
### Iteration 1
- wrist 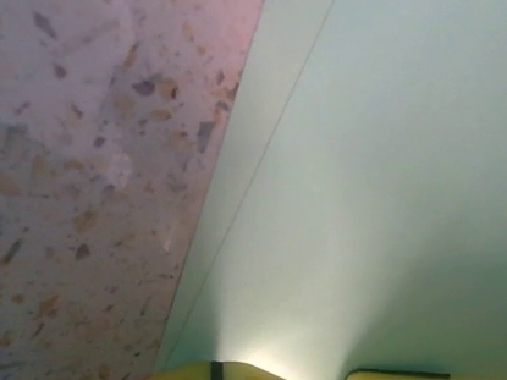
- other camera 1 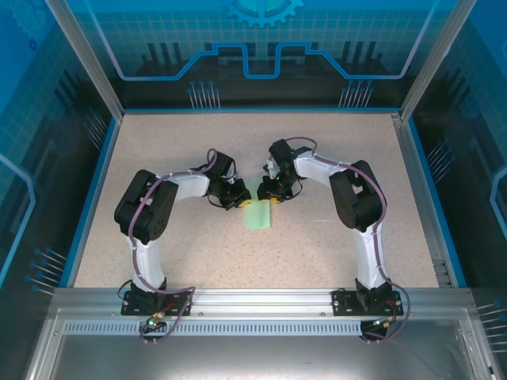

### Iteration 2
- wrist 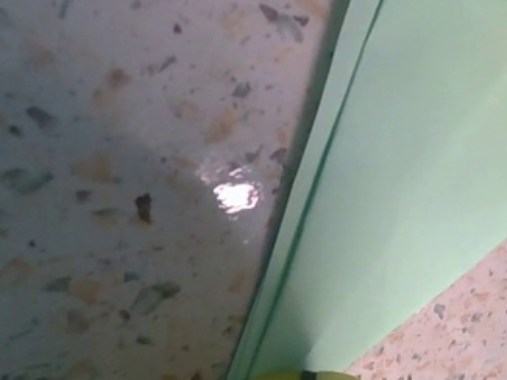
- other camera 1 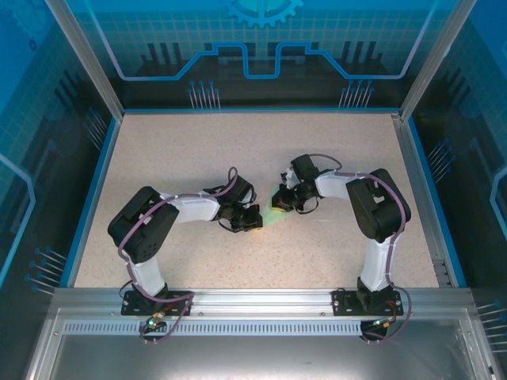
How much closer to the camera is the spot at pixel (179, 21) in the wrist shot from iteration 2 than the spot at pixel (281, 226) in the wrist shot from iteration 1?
2.0 cm
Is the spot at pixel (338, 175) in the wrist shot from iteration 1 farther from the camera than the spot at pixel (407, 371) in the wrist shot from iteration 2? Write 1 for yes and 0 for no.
0
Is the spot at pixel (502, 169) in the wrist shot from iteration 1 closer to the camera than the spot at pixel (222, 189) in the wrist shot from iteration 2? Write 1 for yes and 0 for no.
0
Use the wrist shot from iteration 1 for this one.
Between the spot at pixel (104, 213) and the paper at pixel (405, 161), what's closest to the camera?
The spot at pixel (104, 213)
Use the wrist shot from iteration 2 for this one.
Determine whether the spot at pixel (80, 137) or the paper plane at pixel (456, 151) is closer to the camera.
The spot at pixel (80, 137)
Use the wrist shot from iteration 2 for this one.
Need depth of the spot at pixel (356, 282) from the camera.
~9.2 cm
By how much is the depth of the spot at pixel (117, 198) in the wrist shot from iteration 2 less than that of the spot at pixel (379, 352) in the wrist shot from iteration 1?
4.3 cm
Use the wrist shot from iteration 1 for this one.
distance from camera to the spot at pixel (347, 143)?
~8.1 cm
